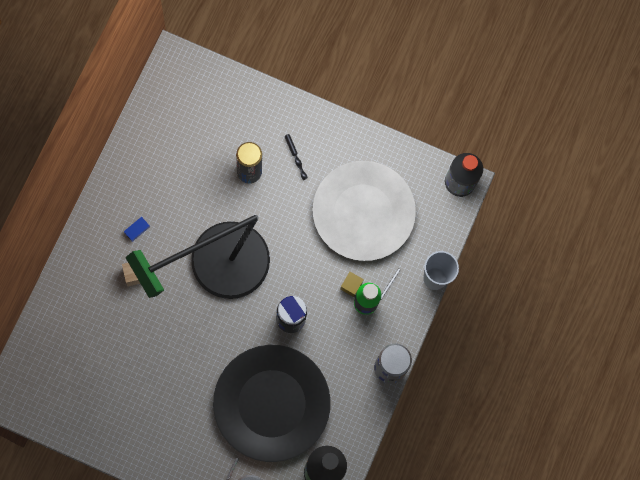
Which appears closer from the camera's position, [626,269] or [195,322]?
[195,322]

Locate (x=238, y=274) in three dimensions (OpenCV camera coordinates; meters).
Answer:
(-0.169, 0.071, 2.921)

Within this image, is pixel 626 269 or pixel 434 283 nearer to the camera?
pixel 434 283

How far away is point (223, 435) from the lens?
284.3 cm

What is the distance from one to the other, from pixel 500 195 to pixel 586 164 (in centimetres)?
25.0

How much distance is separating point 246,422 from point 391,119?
1.187 meters

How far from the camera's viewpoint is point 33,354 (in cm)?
288.2

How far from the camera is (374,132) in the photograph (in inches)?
119.07

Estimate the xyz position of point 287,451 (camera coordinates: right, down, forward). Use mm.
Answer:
(-66, 427, 2845)

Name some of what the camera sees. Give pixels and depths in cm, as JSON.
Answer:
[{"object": "block", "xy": [351, 284], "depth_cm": 291.5}, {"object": "bottle", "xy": [463, 174], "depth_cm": 288.8}]

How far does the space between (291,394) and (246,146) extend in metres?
0.514

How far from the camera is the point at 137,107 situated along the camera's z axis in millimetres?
3013

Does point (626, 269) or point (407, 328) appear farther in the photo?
point (626, 269)

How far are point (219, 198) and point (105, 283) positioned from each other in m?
0.297

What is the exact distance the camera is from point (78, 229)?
2946 millimetres

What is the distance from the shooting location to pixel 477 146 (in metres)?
3.761

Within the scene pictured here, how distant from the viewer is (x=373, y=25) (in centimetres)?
382.7

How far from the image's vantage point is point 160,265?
103.23 inches
